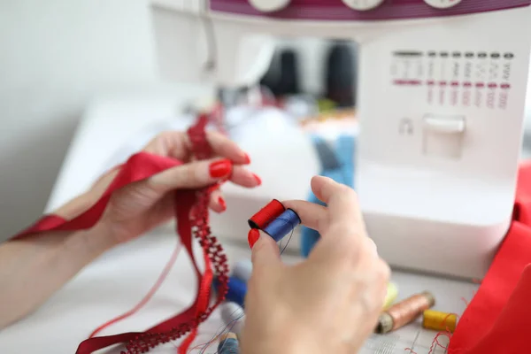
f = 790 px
What's nearer the camera in this picture, the blue thread spool near (282,225) or the spool of thread near (404,312)? Reply in plain English. The blue thread spool.
What does the spool of thread near (404,312) measure across, in meters? No need to be exact. Reply in plain English. Around 0.02 m, I'd say.
Whats the length of the red thread spool near (266,214)
Use meters. No need to be exact. Reply in plain English. around 0.03 m
length the spool of thread near (404,312) please
Use meters. No need to be exact. Reply in plain English. I make the spool of thread near (404,312) about 0.06 m.
From this photo, how wide is the yellow thread spool near (439,320), in meters? No need to be exact. Reply in plain English. My estimate is 0.02 m.
From the camera, how far is the yellow thread spool near (439,320), in meters? No need to be exact. Reply in plain English. It's about 0.73 m away.
Estimate how far the blue thread spool near (282,225) lies from the red thread spool near (266,214) in the physical scene. Use meters. No need to be exact. Reply in plain English. About 0.02 m.
